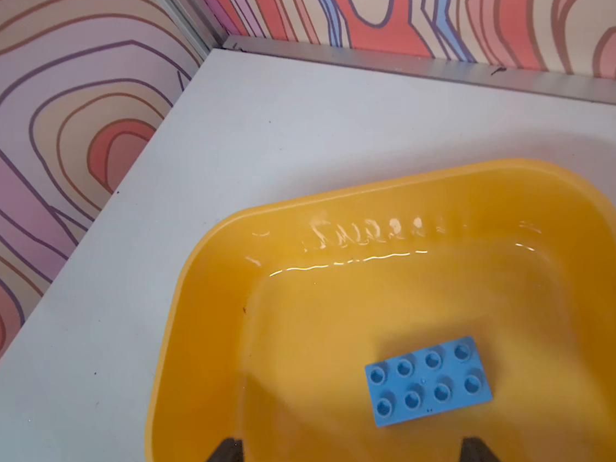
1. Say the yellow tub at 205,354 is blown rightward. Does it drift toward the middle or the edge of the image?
the middle
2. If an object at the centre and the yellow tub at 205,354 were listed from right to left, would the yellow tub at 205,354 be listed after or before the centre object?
after
